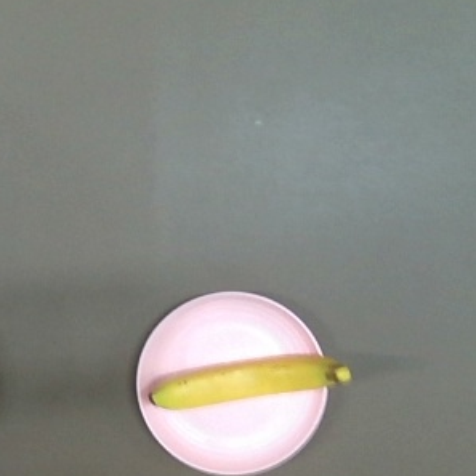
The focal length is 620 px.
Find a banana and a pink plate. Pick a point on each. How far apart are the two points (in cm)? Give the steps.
Banana: at (218, 383), depth: about 60.7 cm
Pink plate: at (242, 436), depth: about 66.3 cm
Gap in the image plane: about 7.0 cm
Depth gap = 66.3 - 60.7 = 5.6 cm
Total distance = sqrt(gap in the image plane^2 + depth gap^2) = sqrt(7.0^2 + 5.6^2) = 9.0 cm
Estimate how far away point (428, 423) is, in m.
0.651
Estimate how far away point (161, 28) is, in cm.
61.6
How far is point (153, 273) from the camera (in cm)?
65.4
